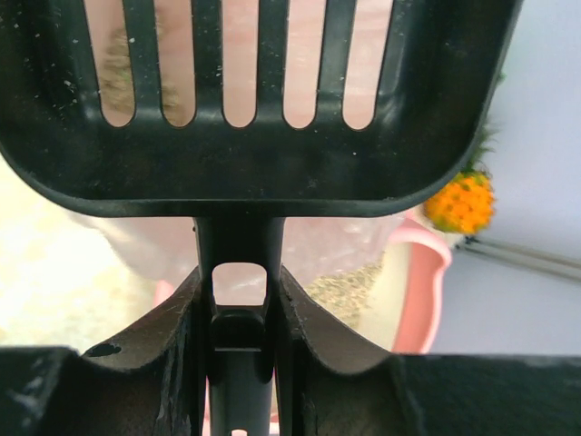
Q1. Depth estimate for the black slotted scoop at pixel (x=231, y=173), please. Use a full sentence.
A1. Seen from the camera, the black slotted scoop at pixel (x=231, y=173) lies at a depth of 3.7 inches.

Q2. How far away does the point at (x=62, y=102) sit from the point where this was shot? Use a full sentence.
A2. The camera is separated from the point at (x=62, y=102) by 3.6 inches.

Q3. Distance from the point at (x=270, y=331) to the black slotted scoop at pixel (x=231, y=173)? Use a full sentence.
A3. The direct distance between the black slotted scoop at pixel (x=231, y=173) and the point at (x=270, y=331) works out to 1.8 inches.

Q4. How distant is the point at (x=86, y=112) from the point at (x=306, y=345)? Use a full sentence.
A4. The point at (x=86, y=112) lies at a distance from the point at (x=306, y=345) of about 3.1 inches.

